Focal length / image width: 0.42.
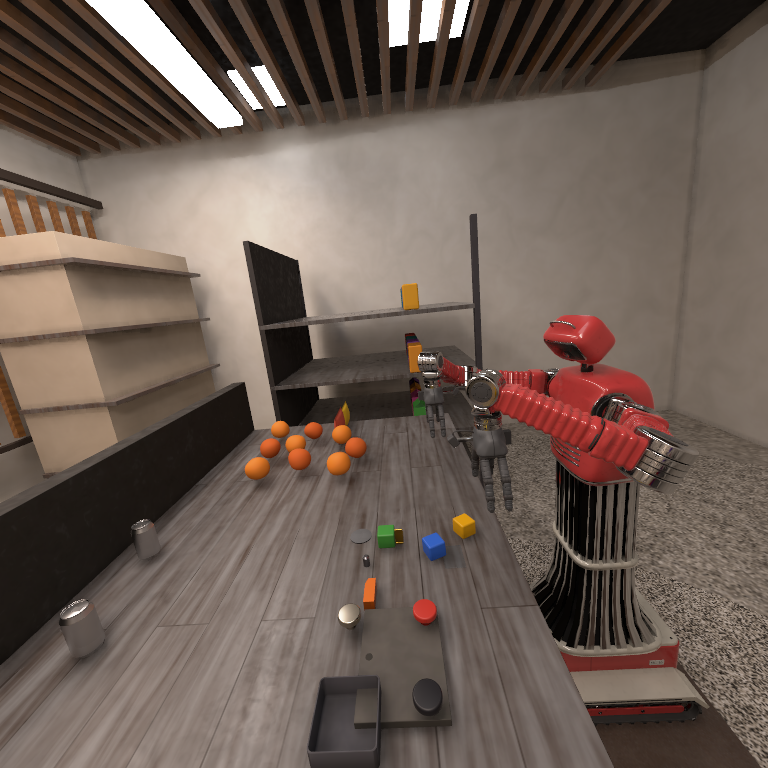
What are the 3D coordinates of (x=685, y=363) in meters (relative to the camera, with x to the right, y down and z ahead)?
(3.264, -0.222, 3.724)

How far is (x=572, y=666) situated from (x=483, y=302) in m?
3.181

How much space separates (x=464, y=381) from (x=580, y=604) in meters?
0.907

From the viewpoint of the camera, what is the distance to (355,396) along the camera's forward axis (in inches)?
148.47

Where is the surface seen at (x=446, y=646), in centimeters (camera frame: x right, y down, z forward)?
(14.0, 58.9, 77.1)

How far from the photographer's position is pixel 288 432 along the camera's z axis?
2.060m

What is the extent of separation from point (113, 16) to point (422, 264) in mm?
2707

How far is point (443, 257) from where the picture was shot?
3.670 meters

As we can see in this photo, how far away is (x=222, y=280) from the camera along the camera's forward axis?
3.799 m

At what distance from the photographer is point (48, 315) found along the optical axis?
2.282 meters

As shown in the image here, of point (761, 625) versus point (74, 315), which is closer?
point (761, 625)

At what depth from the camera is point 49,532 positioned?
3.209 ft

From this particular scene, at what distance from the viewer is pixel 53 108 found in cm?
275.6

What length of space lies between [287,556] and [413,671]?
0.545 m

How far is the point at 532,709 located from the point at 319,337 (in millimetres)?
3611

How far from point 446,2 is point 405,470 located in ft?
9.132

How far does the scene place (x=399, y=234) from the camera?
3629mm

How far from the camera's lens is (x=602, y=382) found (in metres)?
1.043

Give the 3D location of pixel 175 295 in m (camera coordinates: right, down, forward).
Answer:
(-1.998, -0.848, 3.296)

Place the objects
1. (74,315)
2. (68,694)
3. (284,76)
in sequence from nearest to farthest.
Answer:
(68,694) → (74,315) → (284,76)

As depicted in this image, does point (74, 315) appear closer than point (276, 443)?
No

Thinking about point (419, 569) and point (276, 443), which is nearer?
point (419, 569)

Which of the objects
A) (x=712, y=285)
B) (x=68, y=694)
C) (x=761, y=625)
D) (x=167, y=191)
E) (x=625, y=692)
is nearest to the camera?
(x=68, y=694)
